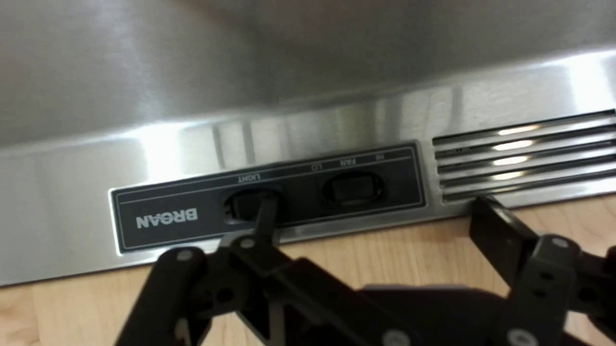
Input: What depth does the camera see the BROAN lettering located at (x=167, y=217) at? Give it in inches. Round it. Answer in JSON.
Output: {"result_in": 7}
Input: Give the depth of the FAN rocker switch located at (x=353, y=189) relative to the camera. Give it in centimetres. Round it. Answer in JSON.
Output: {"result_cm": 16}
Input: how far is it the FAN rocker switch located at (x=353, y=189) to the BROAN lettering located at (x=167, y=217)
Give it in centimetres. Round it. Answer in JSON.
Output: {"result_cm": 9}
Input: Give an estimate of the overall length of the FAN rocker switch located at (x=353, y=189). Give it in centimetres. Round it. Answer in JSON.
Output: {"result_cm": 3}
